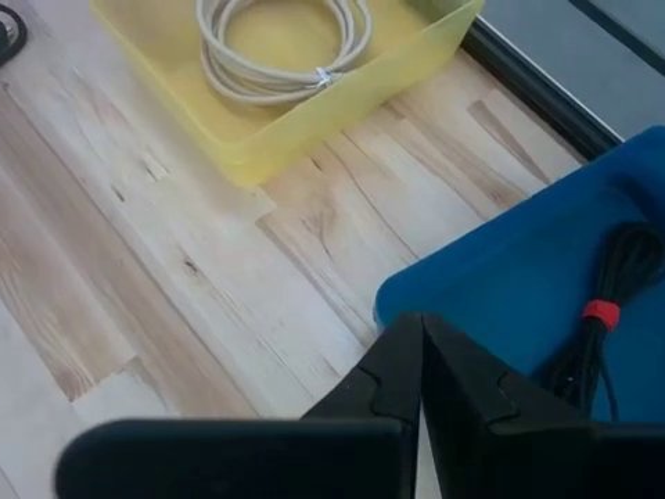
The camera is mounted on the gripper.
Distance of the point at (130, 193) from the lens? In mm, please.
338 mm
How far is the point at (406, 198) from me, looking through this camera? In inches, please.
13.4 in
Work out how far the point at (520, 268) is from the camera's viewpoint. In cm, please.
31.9 cm
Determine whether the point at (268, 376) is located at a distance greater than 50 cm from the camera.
No
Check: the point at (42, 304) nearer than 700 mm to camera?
Yes
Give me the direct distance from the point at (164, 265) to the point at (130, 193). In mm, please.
63 mm
